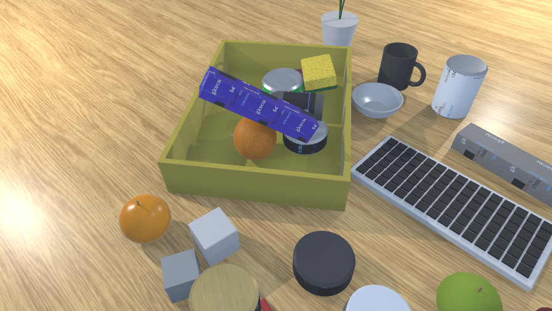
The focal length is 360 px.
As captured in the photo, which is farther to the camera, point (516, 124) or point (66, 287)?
point (516, 124)

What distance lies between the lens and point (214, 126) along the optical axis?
72.7 cm

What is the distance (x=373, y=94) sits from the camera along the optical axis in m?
0.773

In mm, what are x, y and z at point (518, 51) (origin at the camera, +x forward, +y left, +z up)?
(912, -623, 267)

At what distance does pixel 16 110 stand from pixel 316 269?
0.745 meters

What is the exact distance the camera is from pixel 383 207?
57.9cm

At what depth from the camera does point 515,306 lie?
1.522 ft

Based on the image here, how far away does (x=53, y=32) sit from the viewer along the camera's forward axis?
1.044 metres

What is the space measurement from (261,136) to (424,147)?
0.317 meters

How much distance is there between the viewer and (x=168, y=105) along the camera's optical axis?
785 mm

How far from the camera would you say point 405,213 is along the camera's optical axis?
57.0 centimetres

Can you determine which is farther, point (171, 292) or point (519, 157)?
point (519, 157)

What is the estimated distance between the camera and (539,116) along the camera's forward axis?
730 mm

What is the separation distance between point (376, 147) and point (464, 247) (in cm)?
22.4

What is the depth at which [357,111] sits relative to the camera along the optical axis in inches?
29.67

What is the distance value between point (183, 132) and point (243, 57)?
1.007 feet

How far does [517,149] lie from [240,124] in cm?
48.1

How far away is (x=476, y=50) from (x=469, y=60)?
0.966 feet

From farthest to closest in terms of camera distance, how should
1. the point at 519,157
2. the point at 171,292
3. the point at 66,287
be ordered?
the point at 519,157
the point at 66,287
the point at 171,292

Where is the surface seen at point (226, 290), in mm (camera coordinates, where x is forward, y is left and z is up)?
(375, 52, -143)

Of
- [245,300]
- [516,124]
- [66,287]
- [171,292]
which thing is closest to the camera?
[245,300]

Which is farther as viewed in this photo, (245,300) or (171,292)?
(171,292)

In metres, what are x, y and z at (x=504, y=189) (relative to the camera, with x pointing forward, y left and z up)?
(0.600, -0.386, -0.058)
